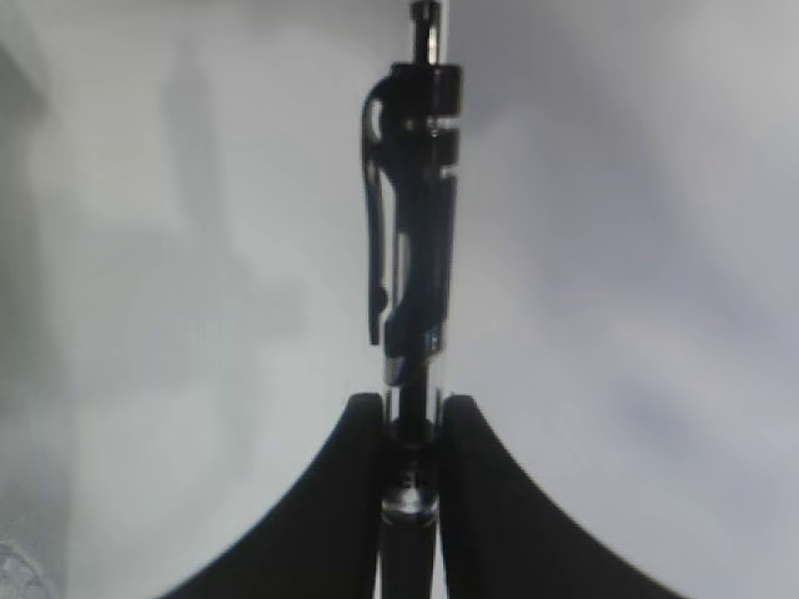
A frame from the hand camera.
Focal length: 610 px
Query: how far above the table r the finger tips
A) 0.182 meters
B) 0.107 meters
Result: B
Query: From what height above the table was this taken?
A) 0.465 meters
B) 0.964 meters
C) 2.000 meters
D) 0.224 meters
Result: D
